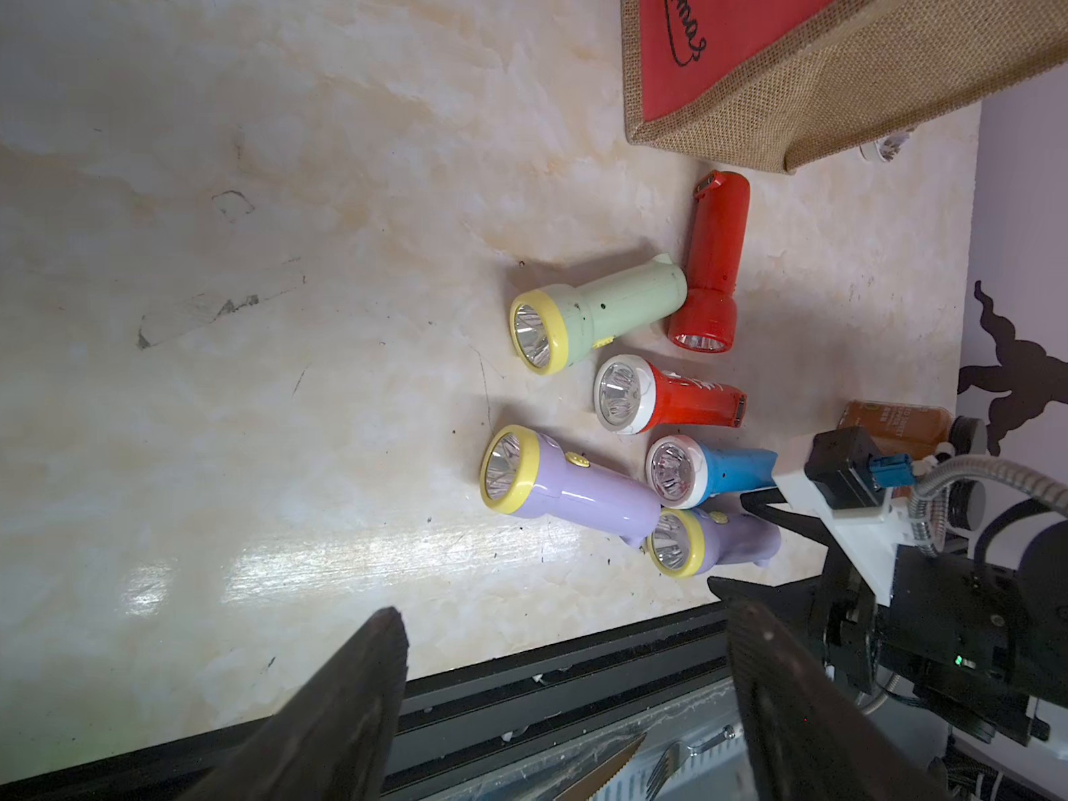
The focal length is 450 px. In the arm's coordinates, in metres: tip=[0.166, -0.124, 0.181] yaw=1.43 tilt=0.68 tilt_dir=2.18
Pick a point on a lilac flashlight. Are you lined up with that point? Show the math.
Lilac flashlight: pixel (537, 479)
Where the gripper would land if lowered vertically: (402, 479)
Error right in the picture ≈ 0.059 m
Error up in the picture ≈ 0.001 m
Picture right, in the arm's axes = (cos(yaw), sin(yaw)) = (cos(1.43), sin(1.43)) = (0.140, 0.990)
Picture up, in the arm's axes = (-sin(yaw), cos(yaw)) = (-0.990, 0.140)
Move = error right * picture right + error up * picture up = 0.059 * (0.140, 0.990) + 0.001 * (-0.990, 0.140) = (0.007, 0.059) m
Target = tip + move = (0.166, -0.124) + (0.007, 0.059) = (0.173, -0.065) m
Length of the move = sqrt(0.007^2 + 0.059^2) = 0.059 m
Lined up (within 0.02 m)? 0.059 >= 0.02, so no
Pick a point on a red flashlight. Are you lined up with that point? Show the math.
Red flashlight: pixel (701, 324)
Where the gripper would land if lowered vertically: (402, 479)
Error right in the picture ≈ 0.190 m
Error up in the picture ≈ 0.085 m
Picture right, in the arm's axes = (cos(yaw), sin(yaw)) = (cos(1.43), sin(1.43)) = (0.140, 0.990)
Picture up, in the arm's axes = (-sin(yaw), cos(yaw)) = (-0.990, 0.140)
Move = error right * picture right + error up * picture up = 0.190 * (0.140, 0.990) + 0.085 * (-0.990, 0.140) = (-0.058, 0.200) m
Target = tip + move = (0.166, -0.124) + (-0.058, 0.200) = (0.108, 0.076) m
Length of the move = sqrt((-0.058)^2 + 0.200^2) = 0.208 m
Lined up (within 0.02 m)? 0.208 >= 0.02, so no
